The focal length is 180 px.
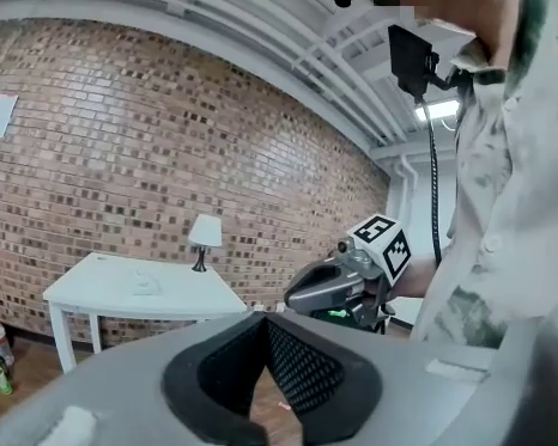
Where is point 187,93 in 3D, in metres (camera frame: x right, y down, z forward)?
(-0.619, -0.914, 1.010)

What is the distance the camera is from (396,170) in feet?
7.80

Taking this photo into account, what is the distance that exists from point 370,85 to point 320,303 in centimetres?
250.9

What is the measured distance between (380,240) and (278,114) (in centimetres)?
159.0

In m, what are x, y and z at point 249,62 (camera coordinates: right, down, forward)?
(-0.220, -1.386, 1.244)

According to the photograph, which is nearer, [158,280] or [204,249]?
[158,280]

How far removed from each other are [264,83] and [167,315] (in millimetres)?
1796

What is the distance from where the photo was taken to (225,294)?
0.83 meters

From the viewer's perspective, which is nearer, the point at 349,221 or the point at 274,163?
the point at 274,163

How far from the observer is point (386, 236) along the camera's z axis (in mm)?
227

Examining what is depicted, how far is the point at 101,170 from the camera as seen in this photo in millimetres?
758

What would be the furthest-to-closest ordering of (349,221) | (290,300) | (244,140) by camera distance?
(349,221) → (244,140) → (290,300)

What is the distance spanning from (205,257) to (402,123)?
3.10 metres

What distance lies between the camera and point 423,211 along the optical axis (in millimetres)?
2255

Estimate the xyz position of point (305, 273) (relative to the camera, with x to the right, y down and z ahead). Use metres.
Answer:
(0.041, 0.075, 0.263)

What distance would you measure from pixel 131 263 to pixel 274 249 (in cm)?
108.8

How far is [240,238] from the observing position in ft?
4.44

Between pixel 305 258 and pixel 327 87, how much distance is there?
1.69 meters

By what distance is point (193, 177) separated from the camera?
1.11 m

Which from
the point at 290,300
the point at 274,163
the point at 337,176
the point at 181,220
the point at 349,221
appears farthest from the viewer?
the point at 349,221

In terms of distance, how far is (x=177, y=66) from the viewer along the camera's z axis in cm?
93.3

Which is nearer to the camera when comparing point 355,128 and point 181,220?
point 181,220

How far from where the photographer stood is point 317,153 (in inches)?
70.19
